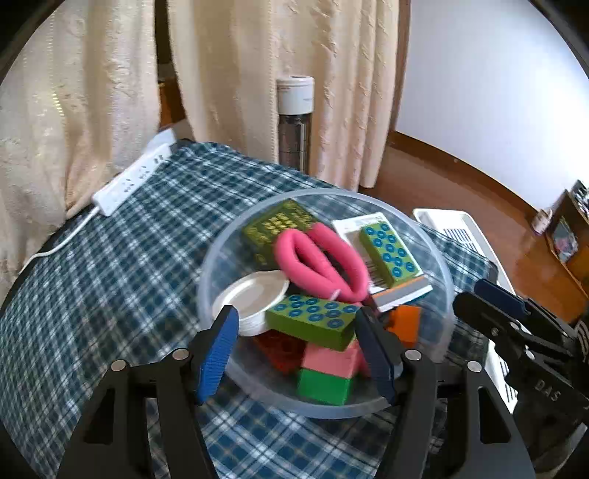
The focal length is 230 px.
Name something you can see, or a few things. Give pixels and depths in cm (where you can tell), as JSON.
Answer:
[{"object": "checked cloth", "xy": [110, 265], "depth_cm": 22.4}, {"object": "white dish", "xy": [250, 295], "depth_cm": 17.5}, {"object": "medicine box", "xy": [401, 291], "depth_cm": 17.3}, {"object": "white power strip", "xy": [134, 177], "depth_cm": 31.9}, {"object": "clear bowl", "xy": [440, 258]}]

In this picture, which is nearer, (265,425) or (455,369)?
(455,369)

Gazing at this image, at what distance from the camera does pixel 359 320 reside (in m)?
0.11

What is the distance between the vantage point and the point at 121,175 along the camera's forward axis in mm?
293

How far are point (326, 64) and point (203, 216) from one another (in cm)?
67.2

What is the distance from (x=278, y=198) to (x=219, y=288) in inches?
4.60

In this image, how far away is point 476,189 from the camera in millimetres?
1683

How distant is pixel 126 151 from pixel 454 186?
2.31 m

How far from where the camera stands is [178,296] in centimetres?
20.0

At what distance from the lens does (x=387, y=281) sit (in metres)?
0.17

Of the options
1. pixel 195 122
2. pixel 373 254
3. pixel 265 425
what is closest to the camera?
pixel 265 425

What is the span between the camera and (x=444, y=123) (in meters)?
1.64

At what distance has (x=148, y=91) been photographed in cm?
24.9

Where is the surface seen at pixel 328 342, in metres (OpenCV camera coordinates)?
(0.018, 0.051, 0.117)

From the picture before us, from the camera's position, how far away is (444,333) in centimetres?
14.1

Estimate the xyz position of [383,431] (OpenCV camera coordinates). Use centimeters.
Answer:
(6.7, 13.7, 12.1)

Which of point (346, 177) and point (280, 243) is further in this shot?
point (346, 177)

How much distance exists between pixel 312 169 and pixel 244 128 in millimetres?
466
